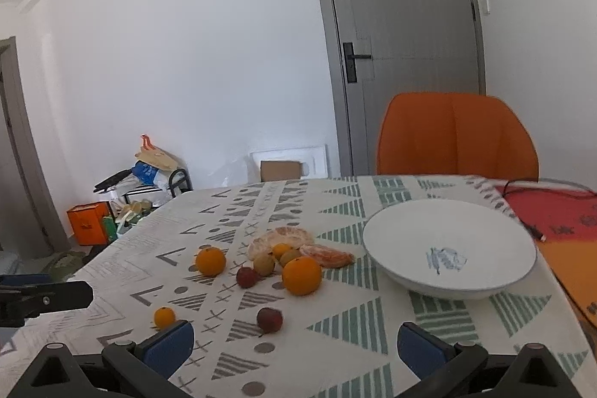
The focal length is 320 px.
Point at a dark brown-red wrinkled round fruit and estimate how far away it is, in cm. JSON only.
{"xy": [268, 319], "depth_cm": 29.1}
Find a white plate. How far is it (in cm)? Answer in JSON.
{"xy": [445, 249], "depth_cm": 36.3}
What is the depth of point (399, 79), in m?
1.50
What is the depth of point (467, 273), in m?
0.32
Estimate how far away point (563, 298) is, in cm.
23.7
